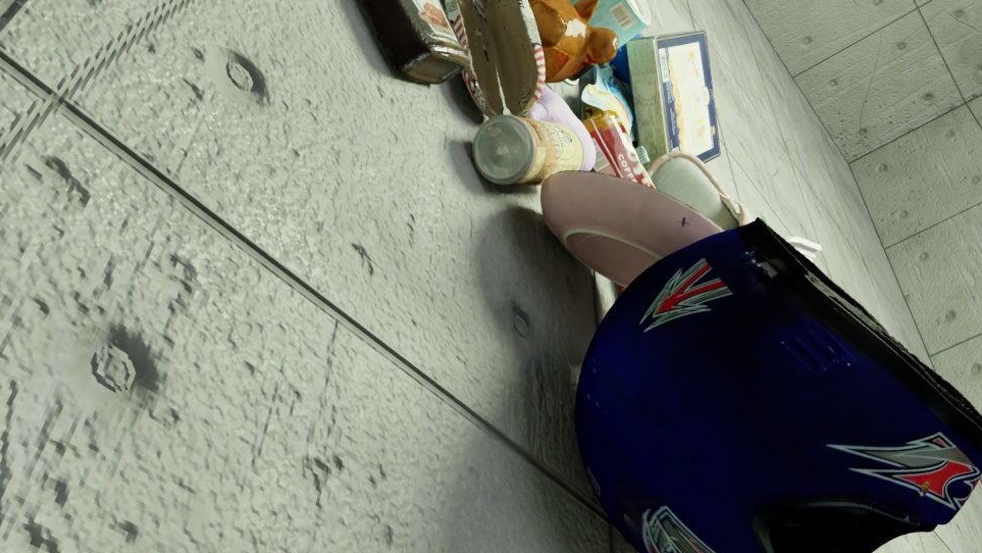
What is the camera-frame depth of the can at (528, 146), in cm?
82.2
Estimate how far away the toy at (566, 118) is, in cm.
94.6
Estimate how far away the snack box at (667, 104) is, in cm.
123.8
